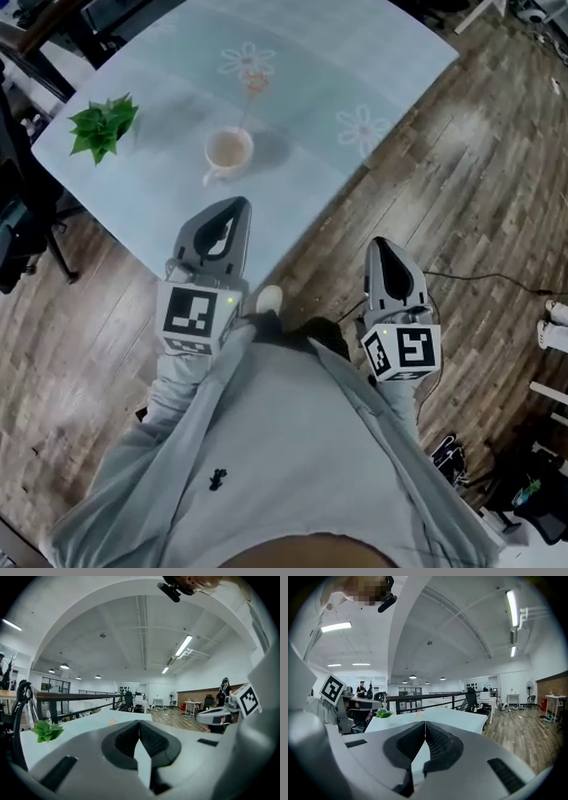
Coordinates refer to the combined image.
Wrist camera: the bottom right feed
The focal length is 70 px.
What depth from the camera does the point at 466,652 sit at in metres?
3.49

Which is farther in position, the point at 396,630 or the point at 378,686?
the point at 378,686

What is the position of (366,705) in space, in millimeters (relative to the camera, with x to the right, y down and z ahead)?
(-182, 50, 153)

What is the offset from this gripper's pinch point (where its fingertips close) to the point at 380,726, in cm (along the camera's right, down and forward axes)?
(-42.7, 29.8, 38.1)

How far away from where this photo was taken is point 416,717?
718 mm

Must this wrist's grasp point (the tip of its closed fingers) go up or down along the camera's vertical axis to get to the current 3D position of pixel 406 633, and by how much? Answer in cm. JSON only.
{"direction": "up", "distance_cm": 229.0}

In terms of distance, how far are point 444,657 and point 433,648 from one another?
1.23m

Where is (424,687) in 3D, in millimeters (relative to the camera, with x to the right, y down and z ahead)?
(-362, -74, 6755)

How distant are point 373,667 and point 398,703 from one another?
15.611 feet

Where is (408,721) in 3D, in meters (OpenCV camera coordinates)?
(-0.200, 0.356, 0.646)

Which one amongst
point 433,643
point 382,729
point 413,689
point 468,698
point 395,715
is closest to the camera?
point 382,729

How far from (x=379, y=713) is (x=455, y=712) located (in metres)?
0.96

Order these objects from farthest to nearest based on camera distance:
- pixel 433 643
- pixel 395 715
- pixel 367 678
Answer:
1. pixel 367 678
2. pixel 433 643
3. pixel 395 715

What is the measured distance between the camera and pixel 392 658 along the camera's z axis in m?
1.84

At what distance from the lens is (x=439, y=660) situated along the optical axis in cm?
469.7

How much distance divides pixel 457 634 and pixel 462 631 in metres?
0.28

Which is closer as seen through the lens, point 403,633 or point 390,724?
point 390,724

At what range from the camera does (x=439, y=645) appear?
298.7cm

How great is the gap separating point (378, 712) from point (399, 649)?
3.64m

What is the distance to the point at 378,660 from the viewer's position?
3.86 m

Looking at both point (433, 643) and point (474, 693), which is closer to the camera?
point (474, 693)

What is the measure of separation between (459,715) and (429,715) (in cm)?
40.9

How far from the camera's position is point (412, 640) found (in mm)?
2632

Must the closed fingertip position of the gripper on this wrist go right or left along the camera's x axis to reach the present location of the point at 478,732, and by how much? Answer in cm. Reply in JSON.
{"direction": "right", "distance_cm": 51.8}

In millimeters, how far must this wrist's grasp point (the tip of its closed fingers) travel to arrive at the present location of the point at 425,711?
998

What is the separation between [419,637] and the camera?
8.127ft

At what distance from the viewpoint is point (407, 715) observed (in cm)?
86.0
